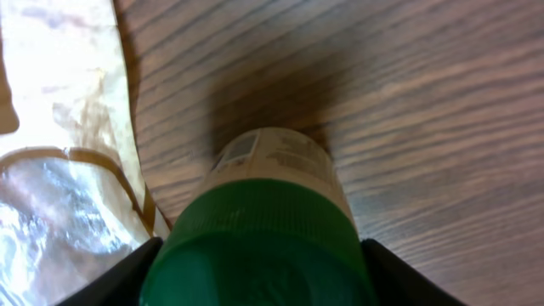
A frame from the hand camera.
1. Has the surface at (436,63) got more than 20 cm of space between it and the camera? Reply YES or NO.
NO
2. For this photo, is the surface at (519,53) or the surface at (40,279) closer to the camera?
The surface at (519,53)
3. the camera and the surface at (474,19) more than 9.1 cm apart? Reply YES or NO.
YES
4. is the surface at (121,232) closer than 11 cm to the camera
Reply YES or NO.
NO
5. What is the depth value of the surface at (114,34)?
12.3 cm
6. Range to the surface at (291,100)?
13.8 cm
